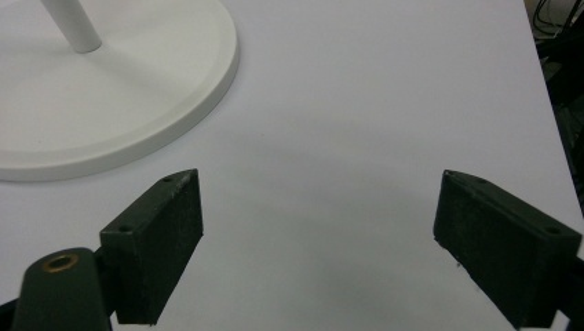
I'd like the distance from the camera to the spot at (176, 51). 20.5 cm.
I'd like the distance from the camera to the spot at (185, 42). 21.1 cm.
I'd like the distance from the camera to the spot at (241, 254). 13.8 cm.
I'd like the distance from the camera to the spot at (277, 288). 13.0 cm.
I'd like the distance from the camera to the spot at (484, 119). 19.6 cm.
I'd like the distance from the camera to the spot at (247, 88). 20.0 cm.
